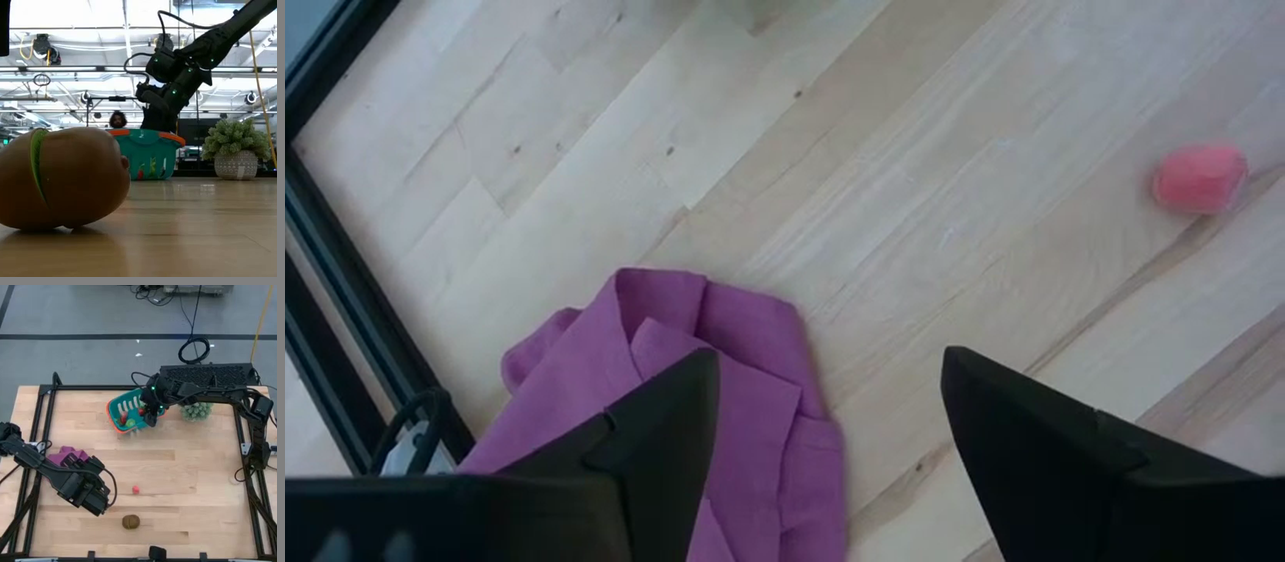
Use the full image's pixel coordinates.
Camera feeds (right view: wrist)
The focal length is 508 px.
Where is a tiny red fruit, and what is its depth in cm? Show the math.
Location: (1199, 176)
Edges: (1198, 144), (1198, 214)
Span in the image = 214 - 144 = 70 px
True span ≈ 3.0 cm
Depth = focal length * true span / span in the image = 508 * 3.0 / 70 = 21.8 cm
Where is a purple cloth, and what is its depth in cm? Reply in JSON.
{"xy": [750, 419], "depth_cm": 24.8}
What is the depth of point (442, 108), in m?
0.364
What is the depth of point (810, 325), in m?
0.273
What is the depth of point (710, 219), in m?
0.296
